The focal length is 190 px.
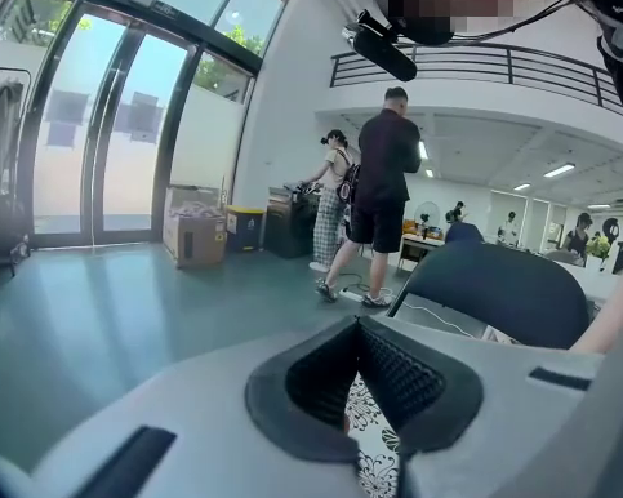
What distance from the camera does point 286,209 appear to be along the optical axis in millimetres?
2327

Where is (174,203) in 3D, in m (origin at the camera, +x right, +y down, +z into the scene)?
(-1.397, -0.418, 1.804)

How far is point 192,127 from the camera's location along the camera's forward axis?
200.9 centimetres

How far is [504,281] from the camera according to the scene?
0.295 metres

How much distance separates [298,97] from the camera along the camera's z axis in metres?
2.573

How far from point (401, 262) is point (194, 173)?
9.987 ft

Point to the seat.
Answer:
[372,465]

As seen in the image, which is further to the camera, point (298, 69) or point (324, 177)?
point (298, 69)

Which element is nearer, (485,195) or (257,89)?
(257,89)

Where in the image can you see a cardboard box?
[196,238]

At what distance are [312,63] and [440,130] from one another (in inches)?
102.79

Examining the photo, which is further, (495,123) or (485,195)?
(485,195)

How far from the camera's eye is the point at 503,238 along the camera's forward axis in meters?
3.738

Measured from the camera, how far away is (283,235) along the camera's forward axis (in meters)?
2.434

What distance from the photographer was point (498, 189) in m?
3.615

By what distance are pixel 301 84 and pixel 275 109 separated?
0.686 meters

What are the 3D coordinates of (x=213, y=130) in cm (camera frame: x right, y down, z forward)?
(-135.0, -148.4, 222.0)

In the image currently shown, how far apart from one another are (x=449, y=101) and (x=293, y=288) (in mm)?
2909

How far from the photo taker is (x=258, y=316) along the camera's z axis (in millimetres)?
1324
